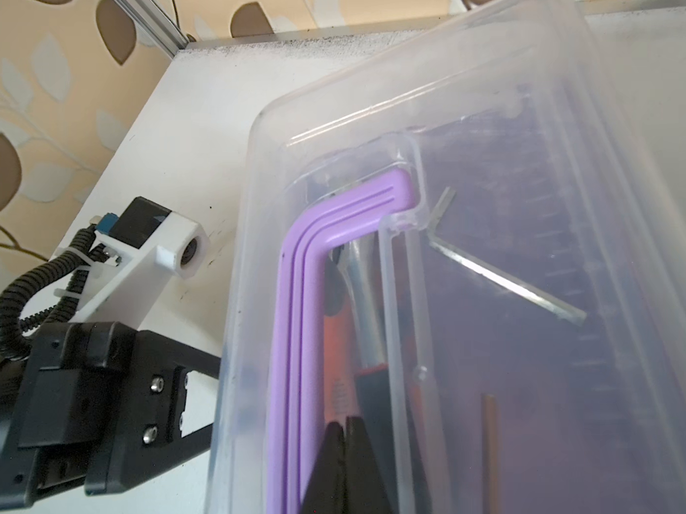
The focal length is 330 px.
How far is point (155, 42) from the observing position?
57.7 cm

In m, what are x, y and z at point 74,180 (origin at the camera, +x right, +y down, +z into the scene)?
(-0.439, -0.118, 0.541)

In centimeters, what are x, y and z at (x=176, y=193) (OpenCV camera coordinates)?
(-20.1, -7.3, 39.9)

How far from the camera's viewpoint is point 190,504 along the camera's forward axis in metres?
0.246

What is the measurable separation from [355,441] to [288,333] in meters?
0.040

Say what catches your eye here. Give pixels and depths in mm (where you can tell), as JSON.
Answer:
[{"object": "lid", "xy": [524, 167]}, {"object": "purple handle", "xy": [299, 321], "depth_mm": 111}, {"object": "hex key", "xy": [510, 279]}]

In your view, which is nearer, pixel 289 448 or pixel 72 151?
pixel 289 448

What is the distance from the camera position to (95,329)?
0.152 meters

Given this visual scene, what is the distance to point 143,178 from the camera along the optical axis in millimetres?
447

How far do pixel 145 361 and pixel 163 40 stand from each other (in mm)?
608

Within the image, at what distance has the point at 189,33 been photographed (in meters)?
0.562

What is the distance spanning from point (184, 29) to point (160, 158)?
10.36 inches

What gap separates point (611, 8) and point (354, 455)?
1.148ft

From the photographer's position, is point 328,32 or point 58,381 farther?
point 328,32

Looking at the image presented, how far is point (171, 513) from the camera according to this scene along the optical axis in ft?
0.823

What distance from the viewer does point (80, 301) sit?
0.622 ft

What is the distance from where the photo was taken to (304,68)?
37.5cm

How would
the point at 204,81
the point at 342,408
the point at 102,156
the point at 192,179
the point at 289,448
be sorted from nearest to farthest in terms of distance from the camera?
the point at 289,448 → the point at 342,408 → the point at 192,179 → the point at 204,81 → the point at 102,156
